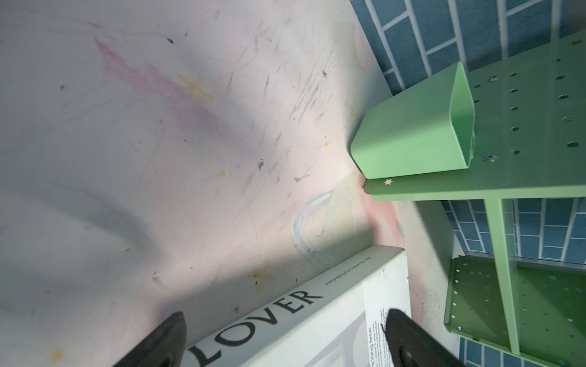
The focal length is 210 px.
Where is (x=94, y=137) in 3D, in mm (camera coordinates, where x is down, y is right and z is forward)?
(-31, -98, 106)

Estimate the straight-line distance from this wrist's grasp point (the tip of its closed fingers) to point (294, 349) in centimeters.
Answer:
5.4

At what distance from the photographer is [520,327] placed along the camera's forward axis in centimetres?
45.1

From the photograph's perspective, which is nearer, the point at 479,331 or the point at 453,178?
the point at 453,178

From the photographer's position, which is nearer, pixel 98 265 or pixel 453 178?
pixel 98 265

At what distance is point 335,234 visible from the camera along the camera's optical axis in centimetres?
23.5

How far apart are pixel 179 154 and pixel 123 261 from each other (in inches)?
2.53

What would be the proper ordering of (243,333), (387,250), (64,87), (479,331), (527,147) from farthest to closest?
(479,331) > (387,250) > (527,147) > (243,333) > (64,87)

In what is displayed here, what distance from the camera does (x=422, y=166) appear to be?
0.205 meters

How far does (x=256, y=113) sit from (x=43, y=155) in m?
0.125

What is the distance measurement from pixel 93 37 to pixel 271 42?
0.128 metres

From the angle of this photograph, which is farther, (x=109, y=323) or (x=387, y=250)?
(x=387, y=250)

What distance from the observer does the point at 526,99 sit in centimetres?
21.6

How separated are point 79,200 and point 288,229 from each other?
13.9cm

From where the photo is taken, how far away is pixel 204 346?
123mm

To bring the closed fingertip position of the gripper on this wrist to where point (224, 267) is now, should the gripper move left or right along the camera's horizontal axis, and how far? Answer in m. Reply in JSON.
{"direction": "left", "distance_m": 0.043}

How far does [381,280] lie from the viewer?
0.212 metres

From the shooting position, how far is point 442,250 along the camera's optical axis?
541mm

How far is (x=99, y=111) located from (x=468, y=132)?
31.3 cm

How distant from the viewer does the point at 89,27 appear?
10.6cm

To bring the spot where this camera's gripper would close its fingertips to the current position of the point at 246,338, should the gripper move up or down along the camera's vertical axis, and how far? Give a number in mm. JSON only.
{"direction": "down", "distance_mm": 29}

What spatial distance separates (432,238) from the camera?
48.3 centimetres

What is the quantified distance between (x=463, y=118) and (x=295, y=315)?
10.38 inches

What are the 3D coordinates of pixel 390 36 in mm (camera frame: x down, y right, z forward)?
(-238, 163, 318)

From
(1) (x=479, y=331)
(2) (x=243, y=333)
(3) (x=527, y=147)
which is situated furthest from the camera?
(1) (x=479, y=331)

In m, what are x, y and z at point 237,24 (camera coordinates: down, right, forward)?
(-0.131, -0.038, 0.162)

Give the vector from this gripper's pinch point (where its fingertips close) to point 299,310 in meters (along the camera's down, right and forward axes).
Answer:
(0.025, 0.011, 0.059)
